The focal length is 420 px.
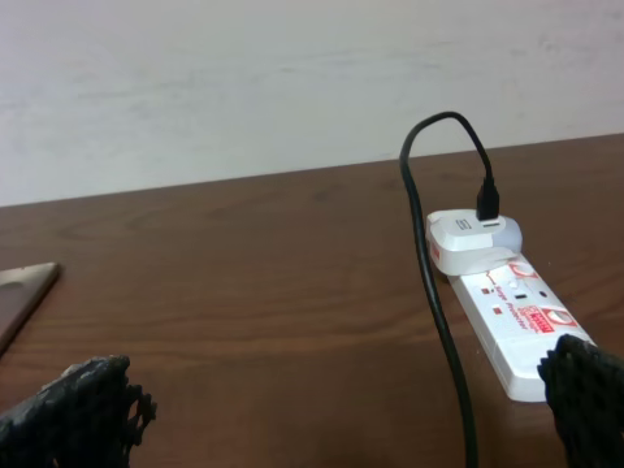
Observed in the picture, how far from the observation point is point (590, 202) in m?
0.46

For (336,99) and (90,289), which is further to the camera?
(336,99)

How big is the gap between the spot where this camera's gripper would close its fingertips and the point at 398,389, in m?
0.21

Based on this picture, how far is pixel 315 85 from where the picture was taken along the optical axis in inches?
21.93

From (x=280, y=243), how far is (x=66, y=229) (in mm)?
295

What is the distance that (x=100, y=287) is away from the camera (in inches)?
16.83

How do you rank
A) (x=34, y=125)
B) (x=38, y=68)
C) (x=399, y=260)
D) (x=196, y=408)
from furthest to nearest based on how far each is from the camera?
(x=34, y=125)
(x=38, y=68)
(x=399, y=260)
(x=196, y=408)

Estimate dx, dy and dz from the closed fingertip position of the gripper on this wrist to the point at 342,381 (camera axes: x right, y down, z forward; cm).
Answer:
(1.9, 6.9, 19.9)

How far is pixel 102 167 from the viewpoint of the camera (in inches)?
24.07

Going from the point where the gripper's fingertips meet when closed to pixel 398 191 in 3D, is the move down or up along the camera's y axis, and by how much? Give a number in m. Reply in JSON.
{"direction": "up", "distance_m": 0.088}

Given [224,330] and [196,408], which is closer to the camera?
[196,408]

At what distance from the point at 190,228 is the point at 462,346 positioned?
340mm

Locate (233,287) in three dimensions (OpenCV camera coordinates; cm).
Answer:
(-7.4, 5.1, 40.3)

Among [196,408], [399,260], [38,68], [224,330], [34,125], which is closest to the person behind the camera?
[196,408]

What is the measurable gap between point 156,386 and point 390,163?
429mm

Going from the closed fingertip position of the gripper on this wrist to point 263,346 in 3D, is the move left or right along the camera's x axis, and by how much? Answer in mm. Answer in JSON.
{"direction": "left", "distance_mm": 41}

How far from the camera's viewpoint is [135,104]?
0.57m

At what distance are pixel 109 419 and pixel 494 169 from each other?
553mm

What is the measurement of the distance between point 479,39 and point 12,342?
60.8cm

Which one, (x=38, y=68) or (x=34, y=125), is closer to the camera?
(x=38, y=68)

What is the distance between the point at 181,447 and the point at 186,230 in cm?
28.8

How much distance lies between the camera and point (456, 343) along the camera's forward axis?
30.9cm

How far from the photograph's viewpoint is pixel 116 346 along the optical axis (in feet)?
1.16

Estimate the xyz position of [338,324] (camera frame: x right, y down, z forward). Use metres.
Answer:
(0.022, 0.074, 0.344)

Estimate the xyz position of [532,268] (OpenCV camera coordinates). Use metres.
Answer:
(0.179, 0.028, 0.337)

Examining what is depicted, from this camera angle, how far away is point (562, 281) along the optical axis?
13.90 inches

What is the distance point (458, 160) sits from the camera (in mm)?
587
